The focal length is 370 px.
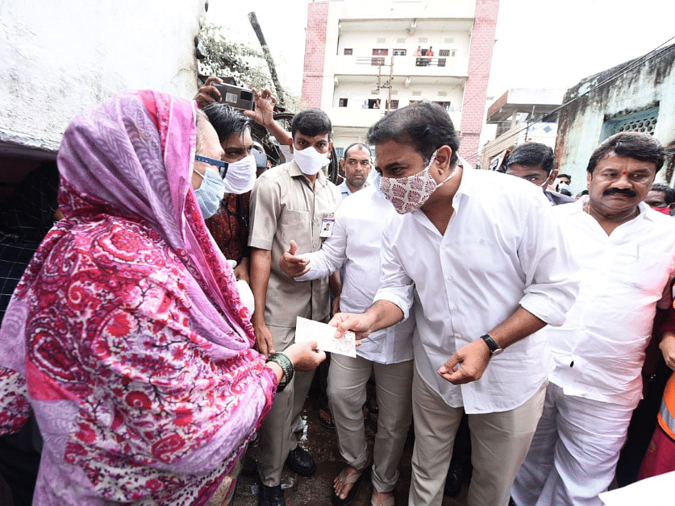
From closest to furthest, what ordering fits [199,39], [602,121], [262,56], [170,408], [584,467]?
1. [170,408]
2. [584,467]
3. [199,39]
4. [262,56]
5. [602,121]

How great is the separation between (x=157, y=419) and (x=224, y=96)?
2732 mm

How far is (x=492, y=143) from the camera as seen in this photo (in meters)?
24.1

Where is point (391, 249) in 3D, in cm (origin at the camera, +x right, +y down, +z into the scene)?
(30, -2, 218)

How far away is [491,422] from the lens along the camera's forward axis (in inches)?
76.8

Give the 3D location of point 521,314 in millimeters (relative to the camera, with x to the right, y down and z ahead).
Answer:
(849, 287, 1813)

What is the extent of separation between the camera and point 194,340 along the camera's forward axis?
3.75 ft

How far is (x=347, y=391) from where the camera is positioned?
8.63 ft

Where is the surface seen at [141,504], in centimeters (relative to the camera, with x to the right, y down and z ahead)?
(-66, 84, 122)

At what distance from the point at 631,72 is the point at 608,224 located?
365 inches

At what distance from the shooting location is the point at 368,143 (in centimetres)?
218

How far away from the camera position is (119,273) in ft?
3.36

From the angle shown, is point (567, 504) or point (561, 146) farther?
point (561, 146)

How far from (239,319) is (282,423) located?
1231 millimetres

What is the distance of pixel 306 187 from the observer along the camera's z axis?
106 inches

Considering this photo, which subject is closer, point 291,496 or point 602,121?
point 291,496

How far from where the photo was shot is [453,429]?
7.13ft

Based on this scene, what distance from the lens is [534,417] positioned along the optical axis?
6.47 ft

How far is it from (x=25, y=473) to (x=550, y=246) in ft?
8.32

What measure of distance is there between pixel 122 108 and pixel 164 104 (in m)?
0.14

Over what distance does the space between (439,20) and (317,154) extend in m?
27.0

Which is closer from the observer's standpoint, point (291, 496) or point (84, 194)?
point (84, 194)

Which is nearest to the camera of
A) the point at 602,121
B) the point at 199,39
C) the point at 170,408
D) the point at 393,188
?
the point at 170,408
